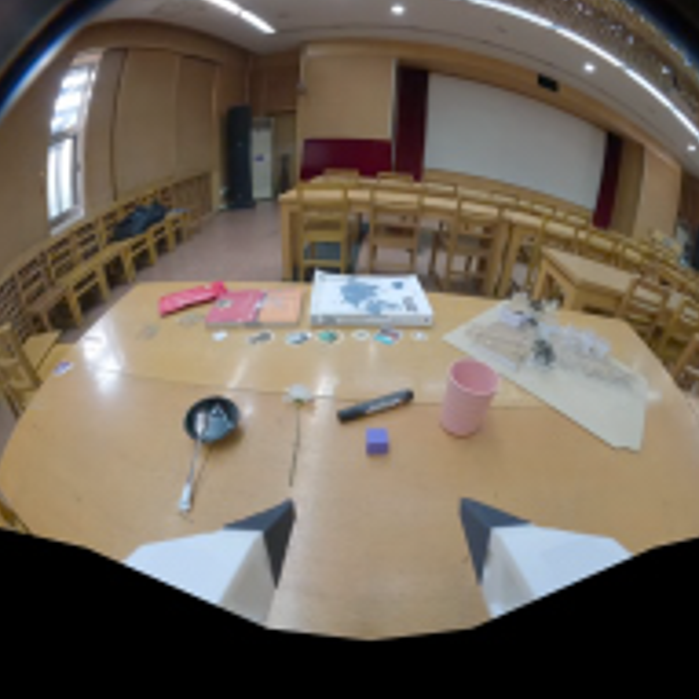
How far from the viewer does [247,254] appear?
3301 mm

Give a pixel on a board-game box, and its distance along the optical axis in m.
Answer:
[371,298], 0.786 m

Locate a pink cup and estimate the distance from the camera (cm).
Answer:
(470, 397), 42.3 cm

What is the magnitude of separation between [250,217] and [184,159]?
1.570m

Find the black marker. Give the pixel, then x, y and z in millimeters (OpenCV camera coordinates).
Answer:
(375,408), at (41, 95, 510)

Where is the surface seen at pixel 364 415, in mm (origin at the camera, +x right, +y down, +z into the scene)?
(23, 108, 514)

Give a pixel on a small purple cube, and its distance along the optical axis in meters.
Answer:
(378, 437), 0.447 meters

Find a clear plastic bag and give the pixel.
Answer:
(554, 356)

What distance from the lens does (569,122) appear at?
407.0 centimetres

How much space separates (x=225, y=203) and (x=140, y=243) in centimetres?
286.6

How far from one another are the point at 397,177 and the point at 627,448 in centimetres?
334.4

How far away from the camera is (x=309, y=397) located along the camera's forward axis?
0.530 metres

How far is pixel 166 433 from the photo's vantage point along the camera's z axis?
459 mm

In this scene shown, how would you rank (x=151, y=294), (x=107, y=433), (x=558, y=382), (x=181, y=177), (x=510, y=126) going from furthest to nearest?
(x=510, y=126)
(x=181, y=177)
(x=151, y=294)
(x=558, y=382)
(x=107, y=433)

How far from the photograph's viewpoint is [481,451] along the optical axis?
17.79 inches

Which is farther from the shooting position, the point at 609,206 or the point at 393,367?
the point at 609,206

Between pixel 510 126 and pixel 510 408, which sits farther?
pixel 510 126

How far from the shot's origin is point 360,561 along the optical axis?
0.319 metres

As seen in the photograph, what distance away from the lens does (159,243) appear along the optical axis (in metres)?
3.575

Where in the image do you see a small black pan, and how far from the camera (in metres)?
(210,426), 0.462 metres

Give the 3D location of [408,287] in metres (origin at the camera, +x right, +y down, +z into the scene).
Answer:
(0.156, -0.168, 0.842)

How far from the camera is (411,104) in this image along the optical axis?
4.597 metres

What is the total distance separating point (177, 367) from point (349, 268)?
234.4cm
